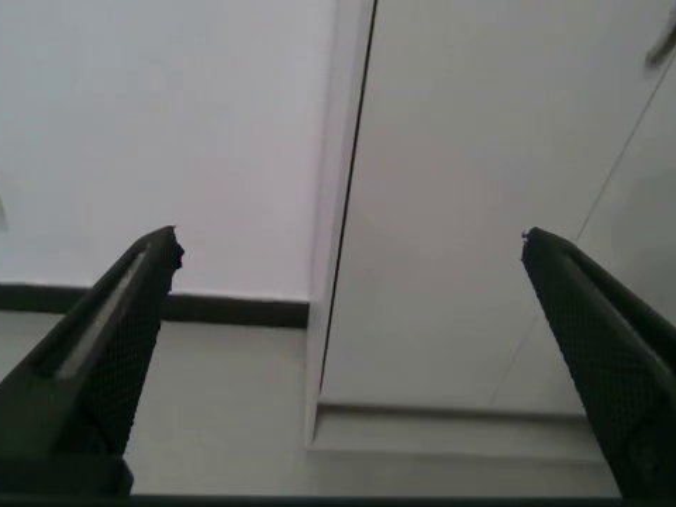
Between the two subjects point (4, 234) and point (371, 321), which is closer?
point (371, 321)

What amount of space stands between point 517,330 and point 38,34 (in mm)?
779

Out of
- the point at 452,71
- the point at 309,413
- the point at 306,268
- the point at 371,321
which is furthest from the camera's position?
the point at 306,268

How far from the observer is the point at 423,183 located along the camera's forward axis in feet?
1.528

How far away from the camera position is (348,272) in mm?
524

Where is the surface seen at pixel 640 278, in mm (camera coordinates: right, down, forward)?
(363, 30, 560)

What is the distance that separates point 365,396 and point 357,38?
48.4cm

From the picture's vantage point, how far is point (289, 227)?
0.821 metres

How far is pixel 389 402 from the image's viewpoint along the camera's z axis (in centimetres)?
68.0

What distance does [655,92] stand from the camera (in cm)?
43.1

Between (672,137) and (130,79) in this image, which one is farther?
(130,79)

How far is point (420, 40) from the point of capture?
0.386m

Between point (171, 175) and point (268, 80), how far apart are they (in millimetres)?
228

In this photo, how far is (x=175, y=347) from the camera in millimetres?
866

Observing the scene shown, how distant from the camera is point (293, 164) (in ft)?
2.463

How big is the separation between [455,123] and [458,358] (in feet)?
1.108

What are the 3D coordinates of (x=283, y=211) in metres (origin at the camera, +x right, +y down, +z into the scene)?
(-0.099, -0.073, 0.801)

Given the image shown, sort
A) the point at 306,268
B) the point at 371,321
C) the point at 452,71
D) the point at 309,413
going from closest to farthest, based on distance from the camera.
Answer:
1. the point at 452,71
2. the point at 371,321
3. the point at 309,413
4. the point at 306,268

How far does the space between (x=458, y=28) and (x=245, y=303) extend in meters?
0.658

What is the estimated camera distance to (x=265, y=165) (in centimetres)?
74.9

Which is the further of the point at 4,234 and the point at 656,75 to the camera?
the point at 4,234

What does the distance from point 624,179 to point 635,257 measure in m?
0.113

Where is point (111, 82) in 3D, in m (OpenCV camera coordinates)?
(-0.341, -0.257, 0.662)
